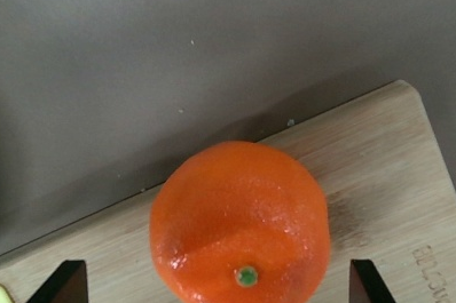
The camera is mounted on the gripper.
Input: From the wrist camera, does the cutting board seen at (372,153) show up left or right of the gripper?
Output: Confirmed: right.
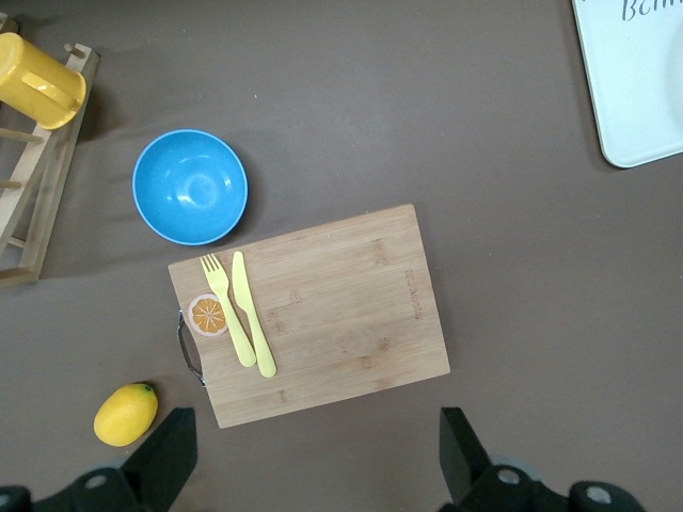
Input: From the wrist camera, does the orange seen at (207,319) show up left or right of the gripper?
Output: Confirmed: left.
